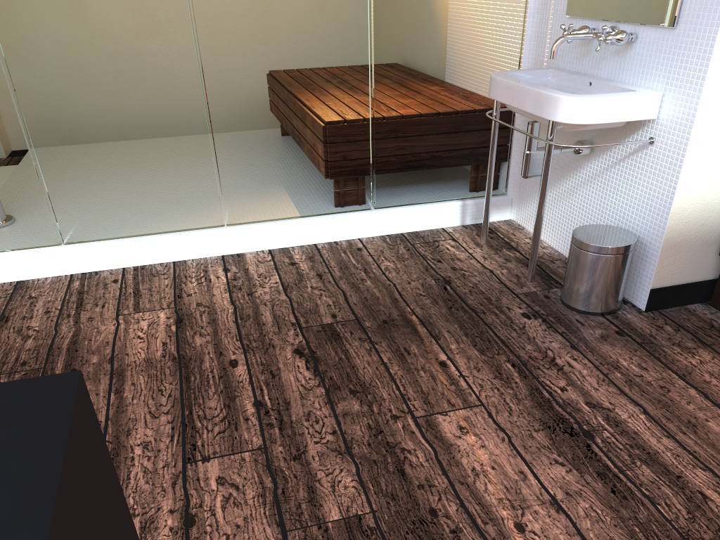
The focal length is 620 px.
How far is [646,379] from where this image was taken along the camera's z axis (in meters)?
1.92

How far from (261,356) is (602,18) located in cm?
170

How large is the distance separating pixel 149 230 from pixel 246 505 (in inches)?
61.1

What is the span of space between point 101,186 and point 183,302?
0.61m

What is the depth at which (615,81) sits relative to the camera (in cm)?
222

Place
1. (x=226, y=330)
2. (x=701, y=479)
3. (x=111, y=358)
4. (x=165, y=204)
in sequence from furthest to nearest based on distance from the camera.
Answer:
(x=165, y=204) → (x=226, y=330) → (x=111, y=358) → (x=701, y=479)

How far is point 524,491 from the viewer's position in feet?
5.04

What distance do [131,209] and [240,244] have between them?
18.9 inches

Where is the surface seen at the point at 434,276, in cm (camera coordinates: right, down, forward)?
(31, -8, 258)

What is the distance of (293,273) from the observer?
2633mm

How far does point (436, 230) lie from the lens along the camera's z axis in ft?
9.94

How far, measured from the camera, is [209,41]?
2.40 metres

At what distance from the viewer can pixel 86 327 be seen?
2.27 meters

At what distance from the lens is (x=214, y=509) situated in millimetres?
1508

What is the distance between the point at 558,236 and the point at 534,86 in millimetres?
797

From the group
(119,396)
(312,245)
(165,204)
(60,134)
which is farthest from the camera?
(312,245)

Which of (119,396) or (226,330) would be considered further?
(226,330)

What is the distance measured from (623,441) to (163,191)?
6.51ft

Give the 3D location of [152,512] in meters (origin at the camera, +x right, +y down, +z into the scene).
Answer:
(-0.50, 0.52, 1.50)

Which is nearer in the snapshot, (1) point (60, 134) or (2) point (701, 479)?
(2) point (701, 479)

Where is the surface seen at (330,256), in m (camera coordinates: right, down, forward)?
(-0.13, -0.17, 2.77)

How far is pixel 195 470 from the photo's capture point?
1.62 meters

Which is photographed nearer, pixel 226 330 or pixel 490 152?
pixel 226 330
